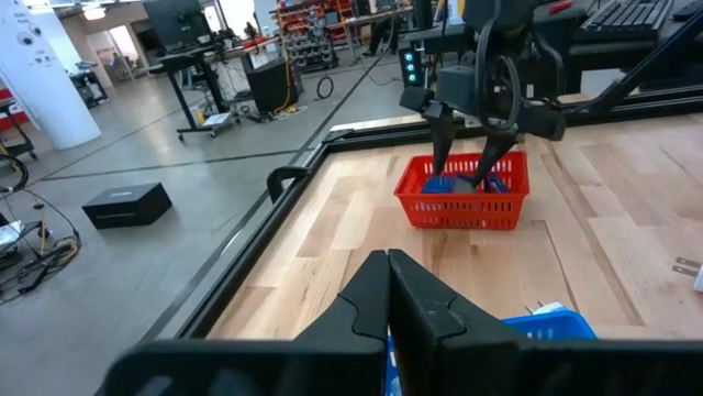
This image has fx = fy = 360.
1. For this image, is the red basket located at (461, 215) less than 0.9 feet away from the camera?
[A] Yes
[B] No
B
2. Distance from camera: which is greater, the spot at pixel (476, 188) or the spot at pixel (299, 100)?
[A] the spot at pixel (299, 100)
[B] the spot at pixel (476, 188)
A
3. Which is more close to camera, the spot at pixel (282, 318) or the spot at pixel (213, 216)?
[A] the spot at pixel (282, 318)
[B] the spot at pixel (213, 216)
A
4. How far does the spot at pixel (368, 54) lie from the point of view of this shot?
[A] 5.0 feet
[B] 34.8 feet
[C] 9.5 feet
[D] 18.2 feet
D
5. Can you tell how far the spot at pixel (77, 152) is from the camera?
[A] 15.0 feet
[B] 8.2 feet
A
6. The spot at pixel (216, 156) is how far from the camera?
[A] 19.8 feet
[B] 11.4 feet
B
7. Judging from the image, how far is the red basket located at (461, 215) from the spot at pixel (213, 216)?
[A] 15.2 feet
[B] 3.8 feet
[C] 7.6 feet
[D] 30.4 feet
C
